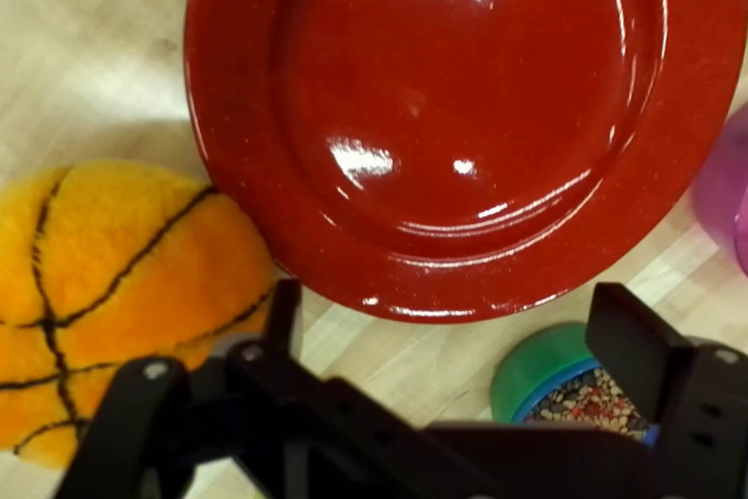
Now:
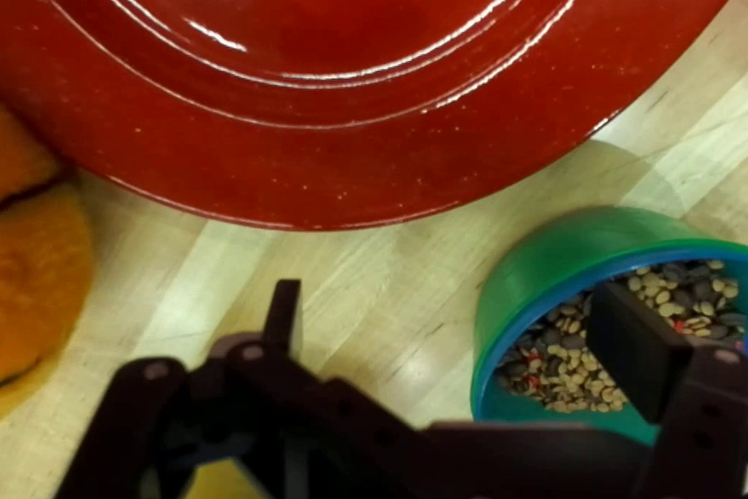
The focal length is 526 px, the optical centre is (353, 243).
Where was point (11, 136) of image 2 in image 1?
[266, 252]
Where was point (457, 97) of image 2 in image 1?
[511, 252]
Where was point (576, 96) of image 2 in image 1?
[578, 260]
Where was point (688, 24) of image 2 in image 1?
[639, 231]
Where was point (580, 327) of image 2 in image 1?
[559, 400]
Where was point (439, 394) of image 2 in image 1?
hidden
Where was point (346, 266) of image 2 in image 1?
[412, 346]
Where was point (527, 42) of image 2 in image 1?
[553, 226]
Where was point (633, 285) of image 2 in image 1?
[594, 374]
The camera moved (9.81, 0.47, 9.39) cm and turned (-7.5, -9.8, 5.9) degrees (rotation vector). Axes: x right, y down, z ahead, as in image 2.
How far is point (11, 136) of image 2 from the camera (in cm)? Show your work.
In image 1: (266, 252)
Lens distortion: small
With the camera's turn undone = (266, 252) rotated by (7.5, 9.8, -5.9) degrees = (354, 187)
Parallax in x = 354 - 11 = 343 px
Pixels from centre = 354 - 353 = 1 px
Depth = (focal length * move right - pixels from centre * move ahead) / parallax = (526 * 9.81 - 1 * 9.39) / 343 = (5160.06 - 9.39) / 343 = 5150.67 / 343 = 15.0 cm
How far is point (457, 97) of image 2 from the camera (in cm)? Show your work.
In image 1: (511, 252)
Lens distortion: small
With the camera's turn undone = (511, 252) rotated by (7.5, 9.8, -5.9) degrees = (614, 158)
Parallax in x = 614 - 457 = 157 px
Pixels from centre = 614 - 353 = 261 px
Depth = (focal length * move right - pixels from centre * move ahead) / parallax = (526 * 9.81 - 261 * 9.39) / 157 = (5160.06 - 2450.79) / 157 = 2709.27 / 157 = 17.3 cm
